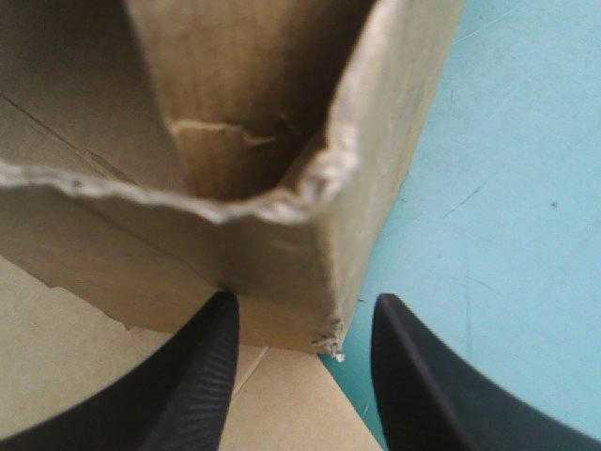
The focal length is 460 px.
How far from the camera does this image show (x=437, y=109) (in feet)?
0.84

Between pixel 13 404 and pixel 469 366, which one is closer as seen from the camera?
pixel 469 366

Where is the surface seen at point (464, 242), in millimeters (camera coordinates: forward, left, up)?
(234, -83, -20)

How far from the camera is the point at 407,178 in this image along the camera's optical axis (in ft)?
0.81

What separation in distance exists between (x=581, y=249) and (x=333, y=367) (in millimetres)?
134

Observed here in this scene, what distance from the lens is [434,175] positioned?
24.6 centimetres

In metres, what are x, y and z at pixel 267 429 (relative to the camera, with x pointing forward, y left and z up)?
(0.195, 0.014, -0.094)

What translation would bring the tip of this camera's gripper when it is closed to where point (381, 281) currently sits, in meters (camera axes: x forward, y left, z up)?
(0.108, -0.039, -0.006)

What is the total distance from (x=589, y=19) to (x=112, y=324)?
0.30 meters

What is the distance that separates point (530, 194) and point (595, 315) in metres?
0.06

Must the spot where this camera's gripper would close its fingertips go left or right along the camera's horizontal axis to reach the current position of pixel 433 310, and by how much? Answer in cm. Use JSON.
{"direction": "right", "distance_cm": 6.3}

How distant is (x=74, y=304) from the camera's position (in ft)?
0.72

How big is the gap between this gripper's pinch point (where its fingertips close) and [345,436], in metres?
0.10

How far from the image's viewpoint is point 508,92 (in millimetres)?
256

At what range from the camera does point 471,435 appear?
63mm

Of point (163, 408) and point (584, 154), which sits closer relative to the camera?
point (163, 408)

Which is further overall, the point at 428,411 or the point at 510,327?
the point at 510,327

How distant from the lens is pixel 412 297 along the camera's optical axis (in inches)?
8.96

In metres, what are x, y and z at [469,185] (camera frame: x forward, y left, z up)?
(0.242, -0.088, 0.009)

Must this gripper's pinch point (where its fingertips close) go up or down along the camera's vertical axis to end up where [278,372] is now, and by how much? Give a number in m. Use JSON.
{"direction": "down", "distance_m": 0.041}

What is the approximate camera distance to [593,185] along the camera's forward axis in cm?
23.7

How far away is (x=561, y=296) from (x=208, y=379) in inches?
7.66

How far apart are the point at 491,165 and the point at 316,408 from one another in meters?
0.15

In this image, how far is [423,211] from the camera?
0.24m

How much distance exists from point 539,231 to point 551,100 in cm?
7.4
